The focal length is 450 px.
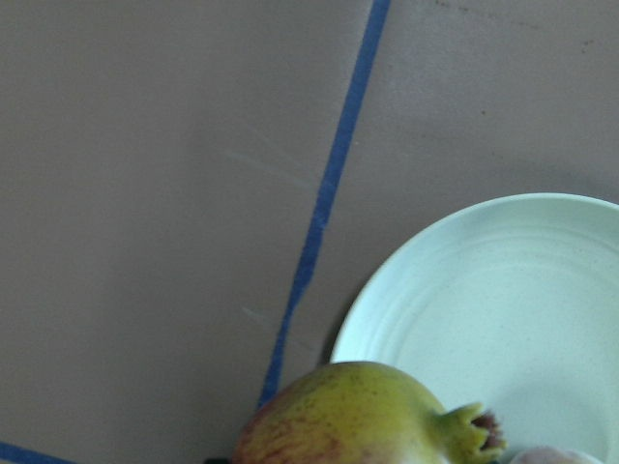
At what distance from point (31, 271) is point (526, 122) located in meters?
0.309

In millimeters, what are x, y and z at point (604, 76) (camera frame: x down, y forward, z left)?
(-92, 265, -175)

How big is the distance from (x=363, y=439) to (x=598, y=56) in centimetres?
26.1

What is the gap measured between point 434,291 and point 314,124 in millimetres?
121

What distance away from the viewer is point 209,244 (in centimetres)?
26.8

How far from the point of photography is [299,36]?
0.884ft

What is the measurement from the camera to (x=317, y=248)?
0.874ft

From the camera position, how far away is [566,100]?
0.870 feet

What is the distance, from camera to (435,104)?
267 millimetres

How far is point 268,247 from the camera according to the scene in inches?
10.51

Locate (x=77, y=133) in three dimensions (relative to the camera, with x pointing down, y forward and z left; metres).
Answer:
(-0.058, 0.269, 0.140)

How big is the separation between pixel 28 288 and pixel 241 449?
7.33 inches

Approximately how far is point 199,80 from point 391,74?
115mm

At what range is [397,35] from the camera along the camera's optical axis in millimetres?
268

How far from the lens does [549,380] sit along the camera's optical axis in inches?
10.06

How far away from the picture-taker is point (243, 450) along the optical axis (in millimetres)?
157

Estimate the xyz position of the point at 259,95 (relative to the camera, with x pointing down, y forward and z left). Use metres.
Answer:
(-0.081, 0.269, 0.031)

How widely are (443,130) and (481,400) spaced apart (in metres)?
0.158
